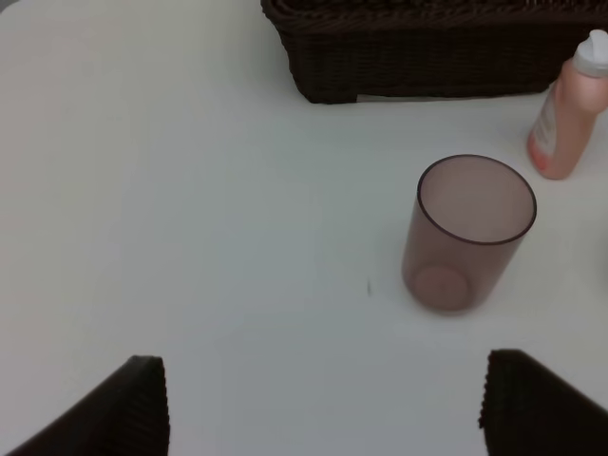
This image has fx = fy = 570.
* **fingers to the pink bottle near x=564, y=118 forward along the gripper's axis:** 33.0 centimeters
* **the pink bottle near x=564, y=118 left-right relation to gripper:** right
